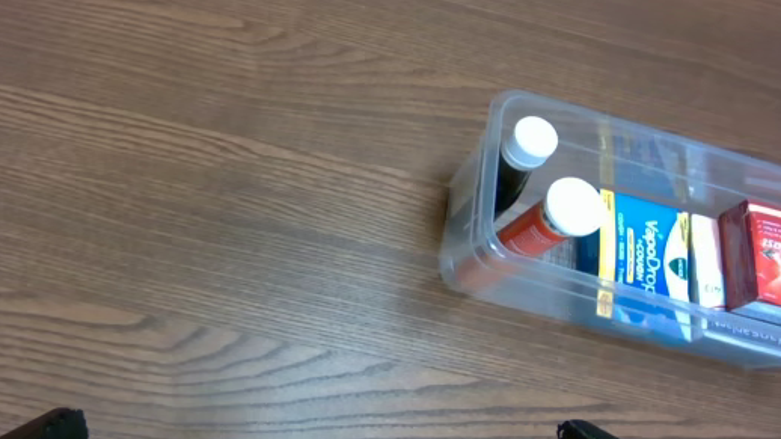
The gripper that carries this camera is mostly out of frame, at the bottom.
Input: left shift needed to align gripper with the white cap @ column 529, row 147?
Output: No
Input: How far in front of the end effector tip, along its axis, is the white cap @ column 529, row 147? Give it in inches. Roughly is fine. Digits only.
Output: 9
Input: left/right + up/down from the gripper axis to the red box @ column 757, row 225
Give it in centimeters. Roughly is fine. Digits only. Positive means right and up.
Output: [34, -7]
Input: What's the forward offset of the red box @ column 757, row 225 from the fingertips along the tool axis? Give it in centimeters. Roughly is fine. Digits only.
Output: 28
